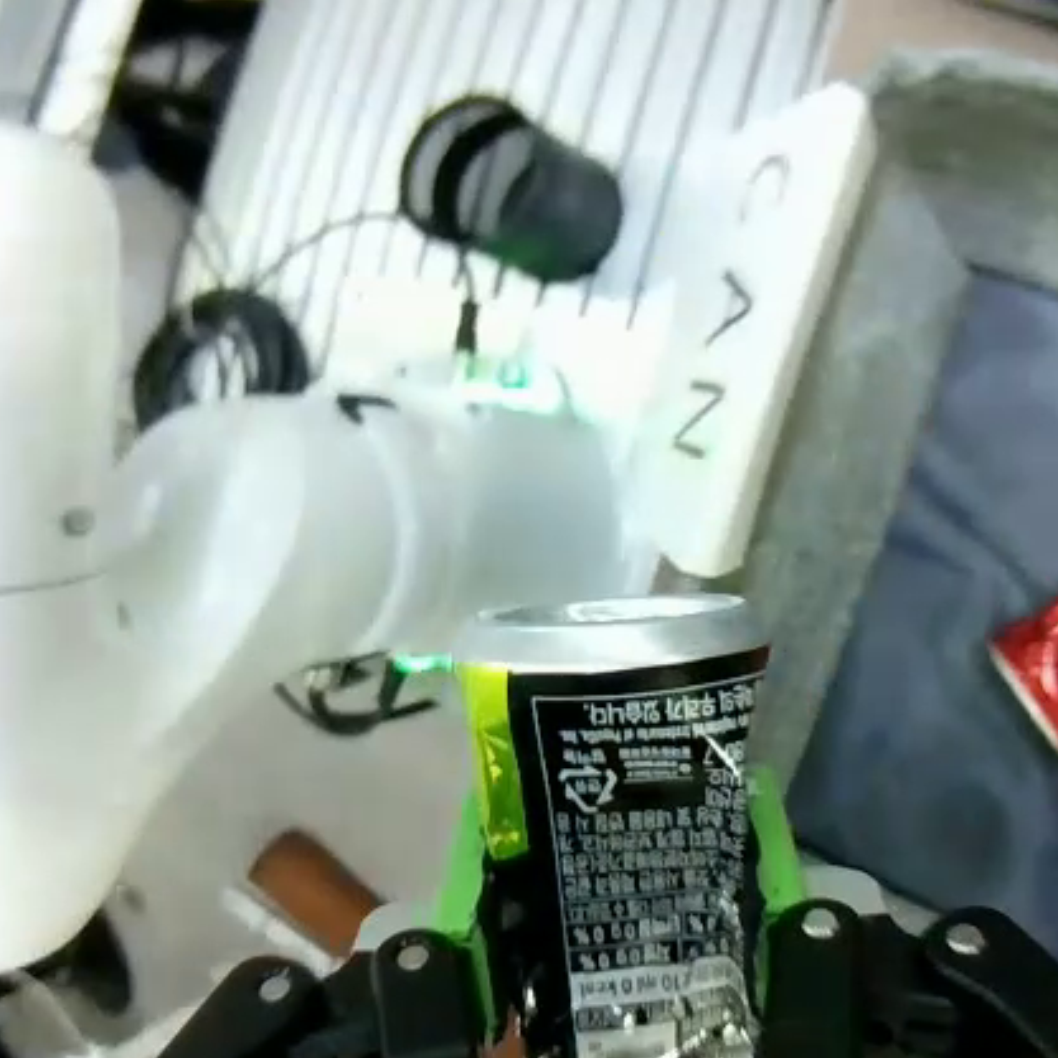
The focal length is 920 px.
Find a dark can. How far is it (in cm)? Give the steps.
Position in the image: (610, 709)
Endpoints: (492, 883), (754, 855)
Span in the image = √((754 - 492)² + (883 - 855)²) = 263 px
Actual span ≈ 3.7 cm
Distance = focal length · actual span / span in the image = 920 · 3.7 / 263 = 12.9 cm
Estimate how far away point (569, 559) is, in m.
0.376
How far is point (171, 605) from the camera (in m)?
0.248
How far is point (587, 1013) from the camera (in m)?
0.125
